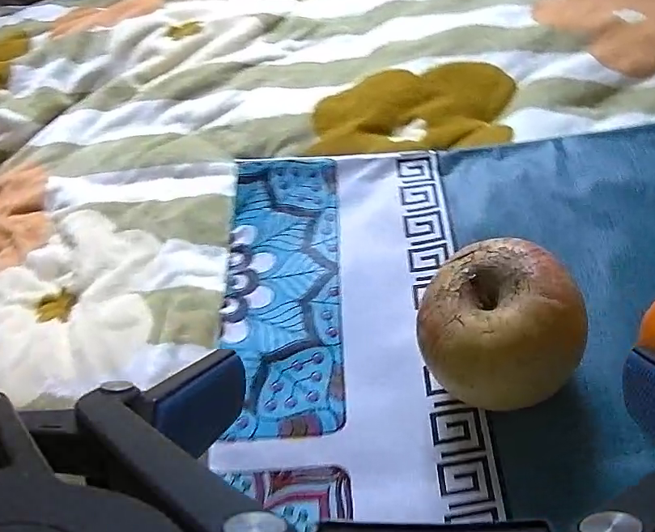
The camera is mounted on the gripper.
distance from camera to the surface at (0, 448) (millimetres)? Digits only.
86

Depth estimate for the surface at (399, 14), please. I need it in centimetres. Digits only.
88.6

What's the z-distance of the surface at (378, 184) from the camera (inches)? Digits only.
14.7

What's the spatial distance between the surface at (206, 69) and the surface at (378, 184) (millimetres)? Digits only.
610

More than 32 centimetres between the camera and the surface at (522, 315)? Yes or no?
No

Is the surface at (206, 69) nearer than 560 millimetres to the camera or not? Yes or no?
No

